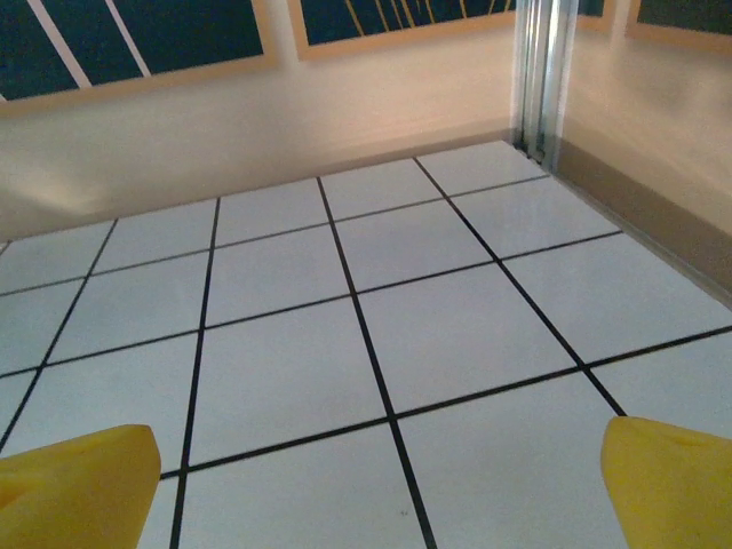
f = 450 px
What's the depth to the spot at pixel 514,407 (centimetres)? 21.5 cm
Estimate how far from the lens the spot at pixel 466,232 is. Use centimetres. 34.3 cm
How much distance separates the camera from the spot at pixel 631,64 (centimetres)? 36.7 cm
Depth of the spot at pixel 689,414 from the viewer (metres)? 0.200 m
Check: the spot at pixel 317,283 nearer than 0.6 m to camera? Yes
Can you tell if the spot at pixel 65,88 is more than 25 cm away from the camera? Yes
